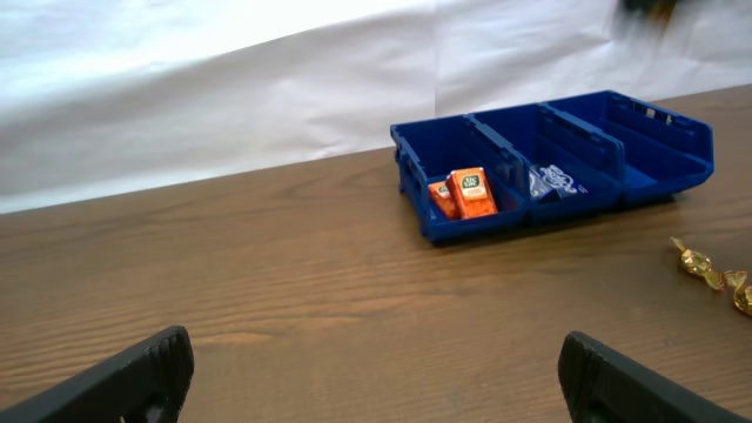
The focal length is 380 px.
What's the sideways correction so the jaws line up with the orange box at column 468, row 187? right 8.4 centimeters
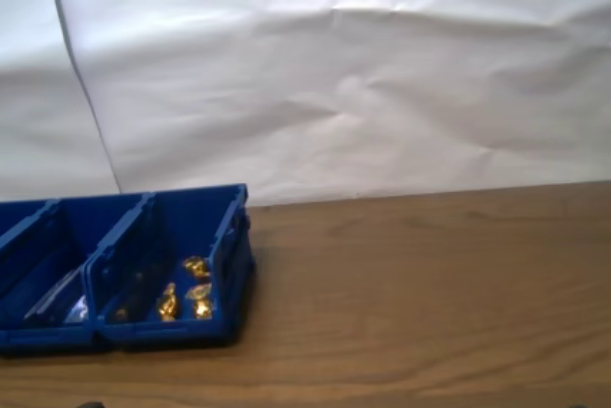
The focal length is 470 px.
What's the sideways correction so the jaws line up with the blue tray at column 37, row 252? left 28.6 centimeters
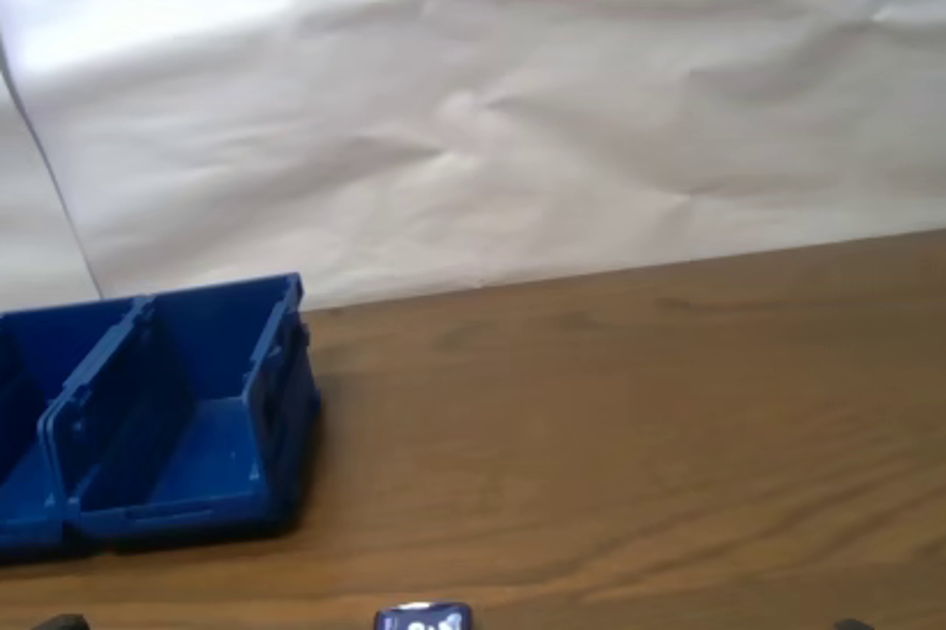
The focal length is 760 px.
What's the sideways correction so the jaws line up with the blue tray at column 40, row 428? left 20.1 centimeters
